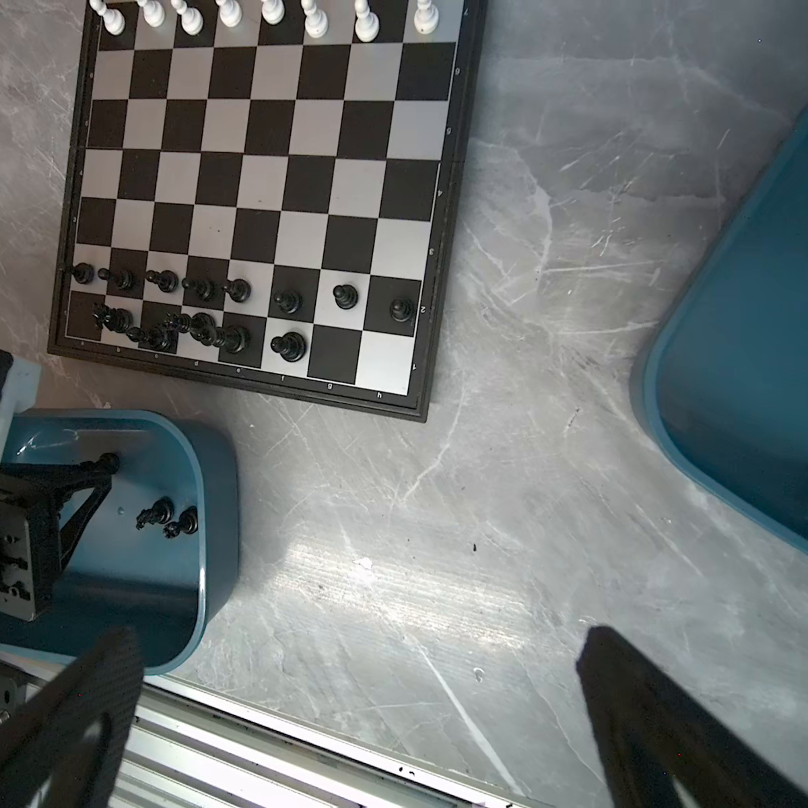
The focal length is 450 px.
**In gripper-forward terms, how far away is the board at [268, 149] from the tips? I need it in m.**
Approximately 0.302 m

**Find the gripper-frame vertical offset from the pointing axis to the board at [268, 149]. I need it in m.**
0.086 m up

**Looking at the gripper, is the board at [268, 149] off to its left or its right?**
Left

